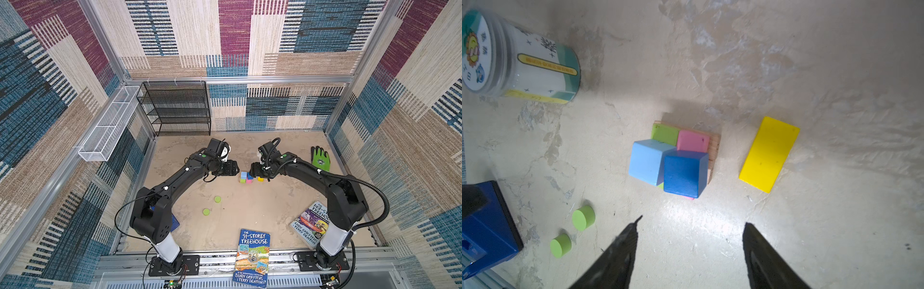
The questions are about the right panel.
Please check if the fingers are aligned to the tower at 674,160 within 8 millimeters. no
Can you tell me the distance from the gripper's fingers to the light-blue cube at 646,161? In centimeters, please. about 6.7 centimeters
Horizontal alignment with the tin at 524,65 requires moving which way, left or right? left
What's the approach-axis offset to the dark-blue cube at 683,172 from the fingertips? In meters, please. about 0.042 meters
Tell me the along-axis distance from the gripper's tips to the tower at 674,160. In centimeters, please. about 4.7 centimeters
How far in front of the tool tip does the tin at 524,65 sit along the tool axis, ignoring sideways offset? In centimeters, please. about 13.5 centimeters
